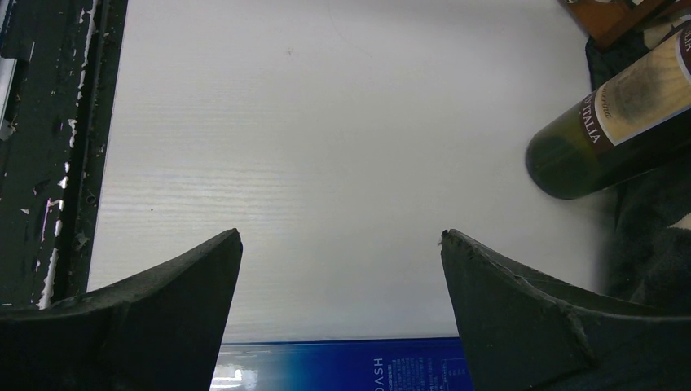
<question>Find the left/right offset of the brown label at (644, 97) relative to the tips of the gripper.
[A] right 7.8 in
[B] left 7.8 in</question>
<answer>[A]</answer>
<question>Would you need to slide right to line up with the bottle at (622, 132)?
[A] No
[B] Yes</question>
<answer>[B]</answer>
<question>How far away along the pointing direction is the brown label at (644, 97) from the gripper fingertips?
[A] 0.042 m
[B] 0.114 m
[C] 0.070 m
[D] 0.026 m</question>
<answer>[B]</answer>
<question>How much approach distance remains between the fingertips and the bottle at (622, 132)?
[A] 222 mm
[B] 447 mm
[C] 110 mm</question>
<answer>[C]</answer>
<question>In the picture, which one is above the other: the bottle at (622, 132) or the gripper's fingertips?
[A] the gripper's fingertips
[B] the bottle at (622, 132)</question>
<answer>[B]</answer>
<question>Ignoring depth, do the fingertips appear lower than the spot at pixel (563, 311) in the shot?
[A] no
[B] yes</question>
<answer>[A]</answer>
